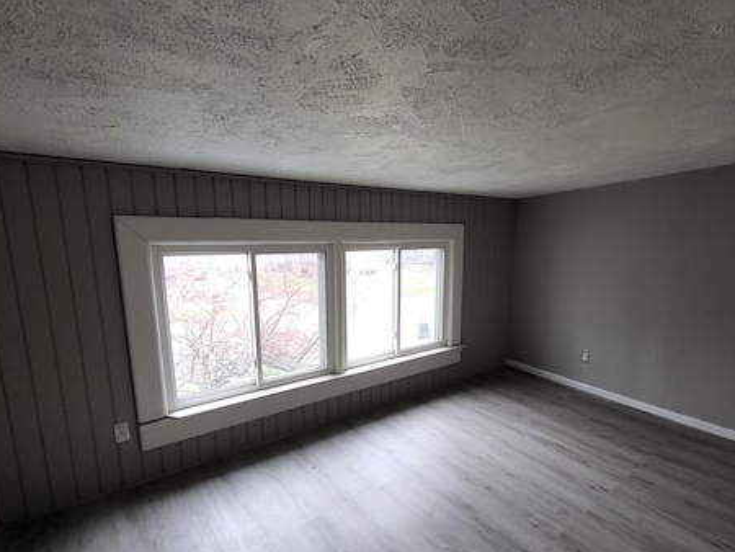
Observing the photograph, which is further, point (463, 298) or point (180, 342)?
point (463, 298)

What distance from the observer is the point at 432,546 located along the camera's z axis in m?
1.95

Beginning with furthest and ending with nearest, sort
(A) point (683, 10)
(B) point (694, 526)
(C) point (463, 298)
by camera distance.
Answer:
(C) point (463, 298) → (B) point (694, 526) → (A) point (683, 10)

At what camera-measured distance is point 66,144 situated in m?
2.05

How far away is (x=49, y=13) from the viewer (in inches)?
34.7

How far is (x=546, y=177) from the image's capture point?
290 cm

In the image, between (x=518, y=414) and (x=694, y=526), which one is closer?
(x=694, y=526)

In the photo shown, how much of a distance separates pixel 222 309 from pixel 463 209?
246 centimetres

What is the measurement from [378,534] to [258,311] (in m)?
1.72

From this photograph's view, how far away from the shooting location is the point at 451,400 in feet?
12.2

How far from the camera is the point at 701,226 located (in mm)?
2795

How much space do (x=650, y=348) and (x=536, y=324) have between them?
3.99 feet

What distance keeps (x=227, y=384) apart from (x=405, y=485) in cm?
147

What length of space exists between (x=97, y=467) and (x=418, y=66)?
286 cm

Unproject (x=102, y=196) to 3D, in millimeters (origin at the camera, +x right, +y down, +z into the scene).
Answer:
(-1443, -427, 2495)

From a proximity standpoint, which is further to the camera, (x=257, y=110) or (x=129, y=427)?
(x=129, y=427)

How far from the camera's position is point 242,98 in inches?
52.8

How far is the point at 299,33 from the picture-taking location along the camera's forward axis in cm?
93

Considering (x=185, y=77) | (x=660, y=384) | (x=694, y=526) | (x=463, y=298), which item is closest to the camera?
(x=185, y=77)

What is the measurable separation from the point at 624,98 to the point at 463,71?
0.64 metres

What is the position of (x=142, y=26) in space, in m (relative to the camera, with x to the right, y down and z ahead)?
(-0.44, -0.51, 0.92)

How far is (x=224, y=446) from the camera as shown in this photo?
9.66 feet

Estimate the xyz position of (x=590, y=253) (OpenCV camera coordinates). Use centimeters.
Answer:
(222, -21, 363)
